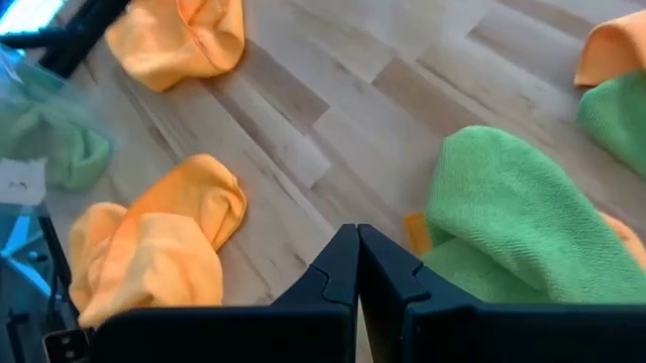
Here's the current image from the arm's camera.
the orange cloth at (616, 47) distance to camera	0.25m
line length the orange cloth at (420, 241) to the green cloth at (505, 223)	0.08m
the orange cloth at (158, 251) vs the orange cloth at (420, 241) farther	the orange cloth at (158, 251)
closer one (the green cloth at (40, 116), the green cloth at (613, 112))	the green cloth at (613, 112)
